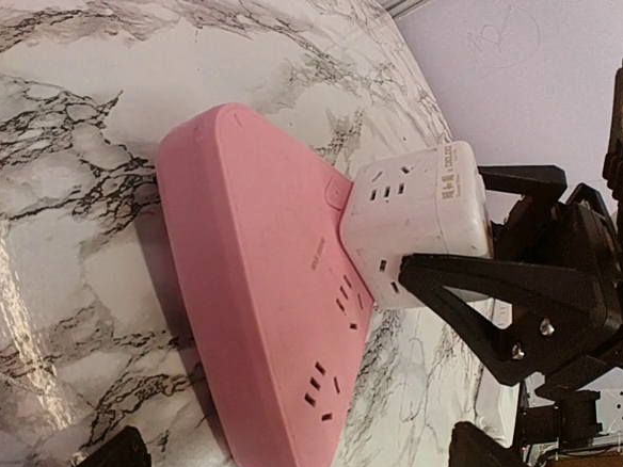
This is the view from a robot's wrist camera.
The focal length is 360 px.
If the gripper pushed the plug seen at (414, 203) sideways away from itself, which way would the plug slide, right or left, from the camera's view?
right
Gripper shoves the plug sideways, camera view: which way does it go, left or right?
right
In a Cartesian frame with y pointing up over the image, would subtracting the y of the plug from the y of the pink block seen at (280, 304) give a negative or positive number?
negative
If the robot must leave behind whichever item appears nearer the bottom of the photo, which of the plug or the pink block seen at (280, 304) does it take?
the plug
